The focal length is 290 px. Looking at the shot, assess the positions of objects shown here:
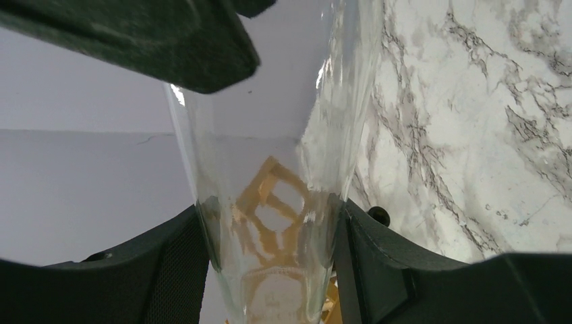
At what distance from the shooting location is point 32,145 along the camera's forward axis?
2.146 feet

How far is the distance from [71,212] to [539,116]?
0.778 meters

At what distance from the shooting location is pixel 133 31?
48 mm

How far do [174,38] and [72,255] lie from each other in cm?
69.2

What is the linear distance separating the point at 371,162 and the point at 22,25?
0.482 m

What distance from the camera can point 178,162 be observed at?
73.8cm

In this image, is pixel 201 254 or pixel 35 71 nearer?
pixel 201 254

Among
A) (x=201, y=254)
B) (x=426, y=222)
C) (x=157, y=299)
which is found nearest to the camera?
(x=157, y=299)

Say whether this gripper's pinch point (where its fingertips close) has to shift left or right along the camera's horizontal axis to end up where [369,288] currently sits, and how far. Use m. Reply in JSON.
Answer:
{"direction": "right", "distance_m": 0.029}

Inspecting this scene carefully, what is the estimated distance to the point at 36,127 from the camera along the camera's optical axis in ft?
2.175

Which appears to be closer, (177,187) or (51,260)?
(51,260)

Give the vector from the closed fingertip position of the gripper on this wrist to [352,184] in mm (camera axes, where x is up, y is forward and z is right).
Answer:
(-17, 407, 128)

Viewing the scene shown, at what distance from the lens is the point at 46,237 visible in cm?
57.3

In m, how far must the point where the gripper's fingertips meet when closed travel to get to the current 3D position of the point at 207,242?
0.042

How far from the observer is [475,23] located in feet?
1.020

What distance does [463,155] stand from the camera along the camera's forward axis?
0.325 m

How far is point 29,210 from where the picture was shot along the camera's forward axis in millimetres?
587

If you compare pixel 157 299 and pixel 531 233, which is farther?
pixel 531 233

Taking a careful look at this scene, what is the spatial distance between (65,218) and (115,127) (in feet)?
0.777

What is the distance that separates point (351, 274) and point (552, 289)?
0.071 metres

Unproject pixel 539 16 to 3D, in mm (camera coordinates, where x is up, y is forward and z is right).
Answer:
(130, 253, 220)

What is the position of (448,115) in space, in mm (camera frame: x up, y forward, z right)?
(60, 343, 189)

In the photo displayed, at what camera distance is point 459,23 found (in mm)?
330

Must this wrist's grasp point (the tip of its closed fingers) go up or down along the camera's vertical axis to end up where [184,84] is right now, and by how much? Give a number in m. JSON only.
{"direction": "up", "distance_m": 0.034}

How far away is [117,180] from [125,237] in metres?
0.139

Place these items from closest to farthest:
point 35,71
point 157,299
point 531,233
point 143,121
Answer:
point 157,299
point 531,233
point 35,71
point 143,121

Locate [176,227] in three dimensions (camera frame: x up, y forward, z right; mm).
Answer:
(-21, 99, -38)
